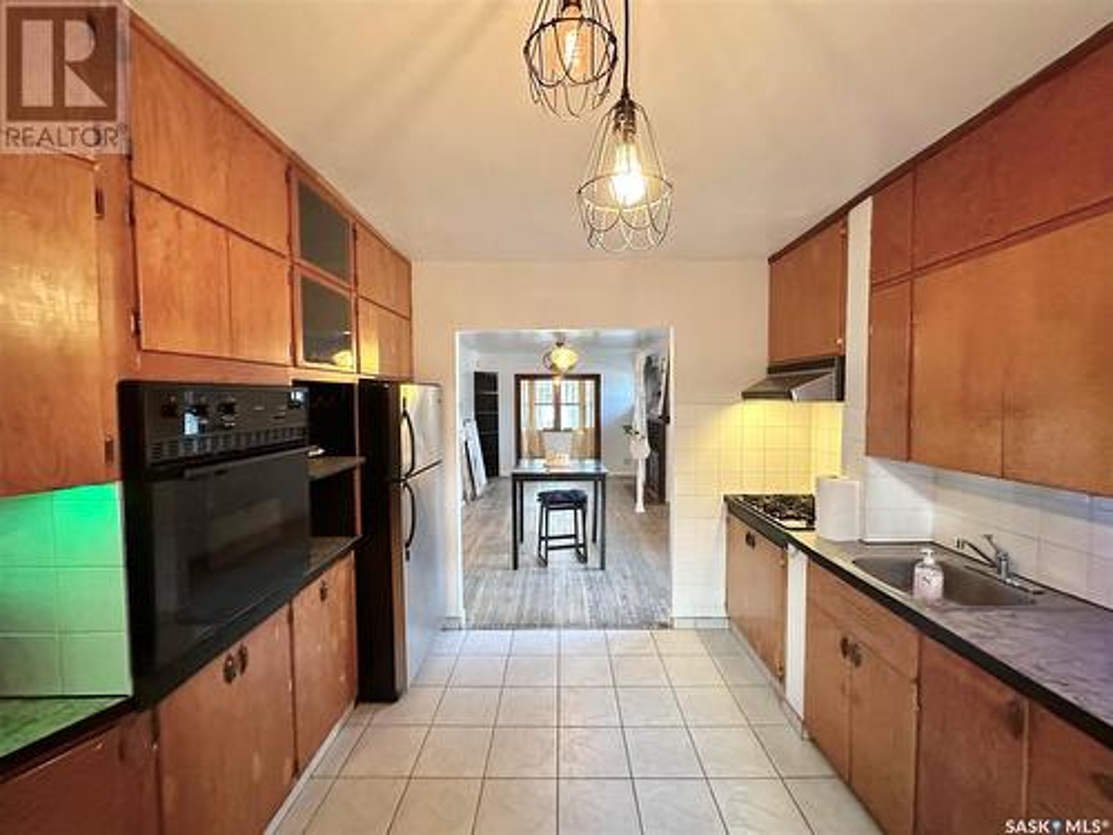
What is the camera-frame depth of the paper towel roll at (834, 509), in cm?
245.1
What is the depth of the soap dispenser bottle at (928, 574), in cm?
193.1
